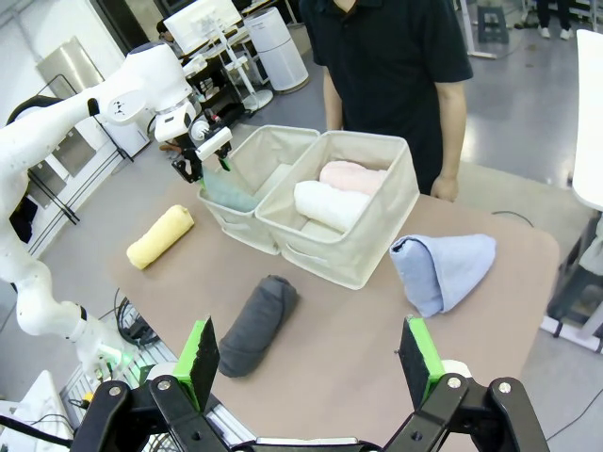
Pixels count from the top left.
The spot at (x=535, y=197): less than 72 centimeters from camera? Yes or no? no
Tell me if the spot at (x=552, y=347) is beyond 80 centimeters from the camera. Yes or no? yes
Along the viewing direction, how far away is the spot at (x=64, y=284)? approx. 275 centimeters
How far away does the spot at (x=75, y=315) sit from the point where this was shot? approx. 82 centimeters
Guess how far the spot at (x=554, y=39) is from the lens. approx. 239 centimeters
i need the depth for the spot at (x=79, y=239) approx. 316 centimeters
